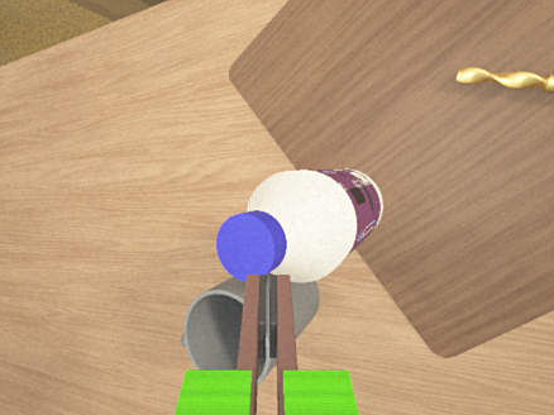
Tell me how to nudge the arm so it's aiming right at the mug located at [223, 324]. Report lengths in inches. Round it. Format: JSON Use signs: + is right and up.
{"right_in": -2, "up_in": -6}

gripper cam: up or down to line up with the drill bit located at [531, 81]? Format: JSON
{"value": "up"}

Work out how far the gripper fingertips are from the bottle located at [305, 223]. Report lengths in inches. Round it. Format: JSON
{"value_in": 2}

